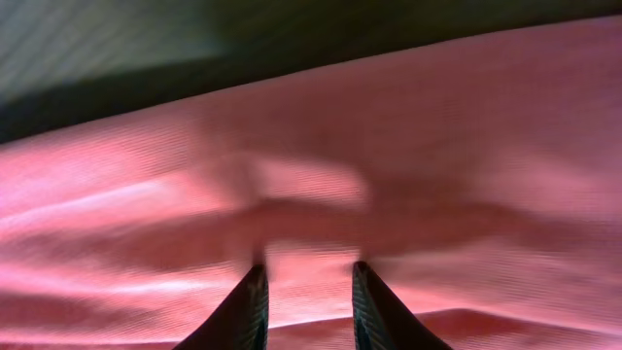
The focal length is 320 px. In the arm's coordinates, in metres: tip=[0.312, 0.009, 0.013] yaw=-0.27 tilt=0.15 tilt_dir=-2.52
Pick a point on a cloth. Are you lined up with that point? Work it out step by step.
Cloth: pixel (420, 159)
Where the gripper would land: (311, 260)
Gap right in the image ≈ 0.031 m
Gap up in the image ≈ 0.035 m
Image right, in the arm's axes = (cos(yaw), sin(yaw)) = (cos(-0.27), sin(-0.27)) = (0.964, -0.267)
Image up, in the arm's axes = (-sin(yaw), cos(yaw)) = (0.267, 0.964)
Move = gap right × image right + gap up × image up = 0.031 × (0.964, -0.267) + 0.035 × (0.267, 0.964) = (0.039, 0.025) m
New position = tip + move = (0.312, 0.009) + (0.039, 0.025) = (0.351, 0.034) m
Distance to move = √(0.039² + 0.025²) = 0.046 m
Lined up (within 0.02 m)? 0.046 ≥ 0.02, so no
